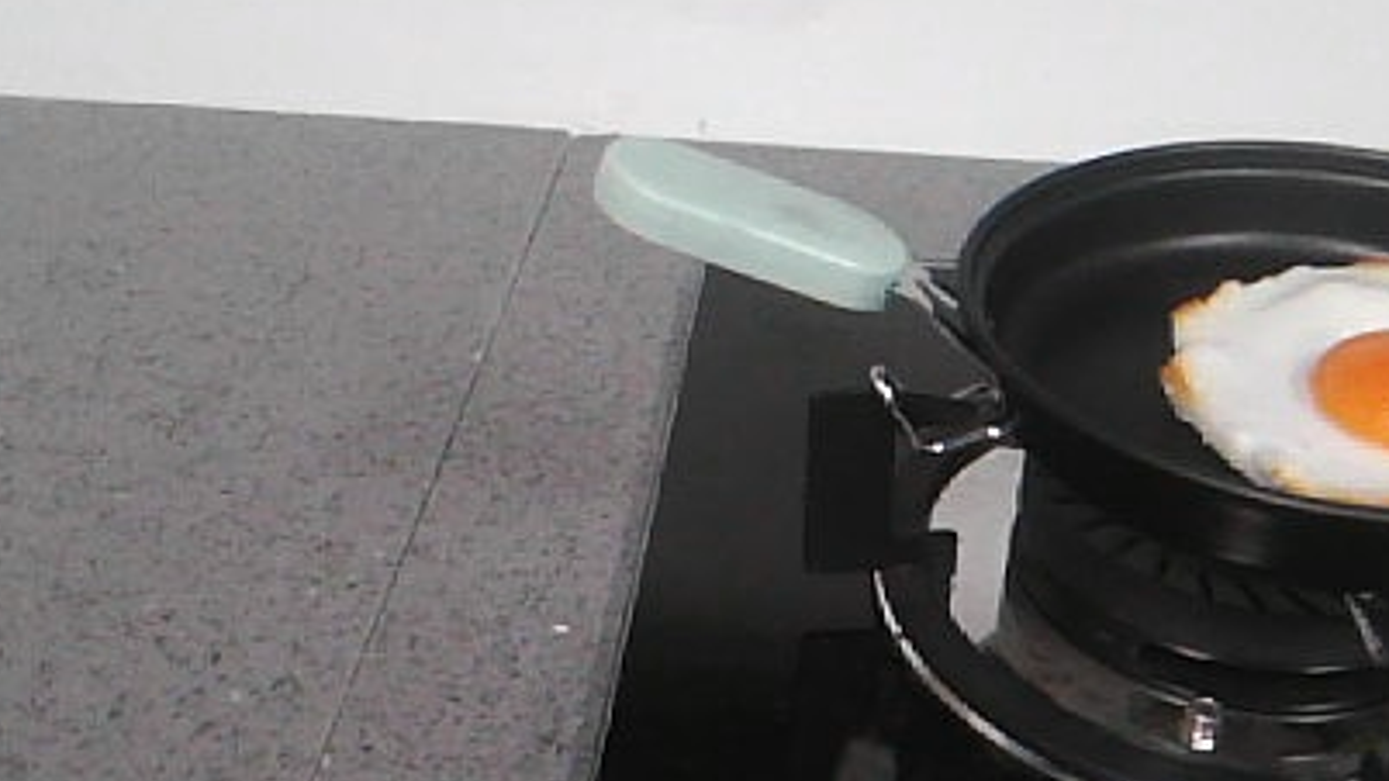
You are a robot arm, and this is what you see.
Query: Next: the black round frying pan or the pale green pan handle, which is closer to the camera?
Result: the pale green pan handle
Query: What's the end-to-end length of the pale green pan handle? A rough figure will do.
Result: 3 inches
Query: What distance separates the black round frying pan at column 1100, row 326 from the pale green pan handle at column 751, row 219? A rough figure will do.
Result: 4 inches
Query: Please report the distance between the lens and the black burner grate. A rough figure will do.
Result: 14 inches
